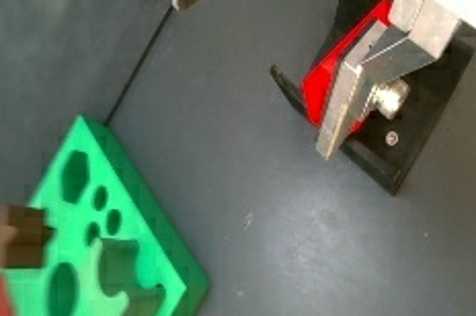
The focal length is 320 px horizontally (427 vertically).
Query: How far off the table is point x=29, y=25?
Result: Approximately 10.4 centimetres.
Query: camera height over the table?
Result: Approximately 32.3 centimetres.
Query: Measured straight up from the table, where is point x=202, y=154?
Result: Approximately 0.0 centimetres.
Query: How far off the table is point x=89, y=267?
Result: Approximately 10.0 centimetres.
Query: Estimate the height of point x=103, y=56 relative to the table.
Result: Approximately 3.8 centimetres.
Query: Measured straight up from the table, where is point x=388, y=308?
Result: Approximately 0.0 centimetres.
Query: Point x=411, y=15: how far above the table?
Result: Approximately 22.7 centimetres.
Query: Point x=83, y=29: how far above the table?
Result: Approximately 6.5 centimetres.
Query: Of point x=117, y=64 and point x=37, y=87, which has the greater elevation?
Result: Point x=37, y=87.
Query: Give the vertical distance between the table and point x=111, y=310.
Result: Approximately 10.0 centimetres.
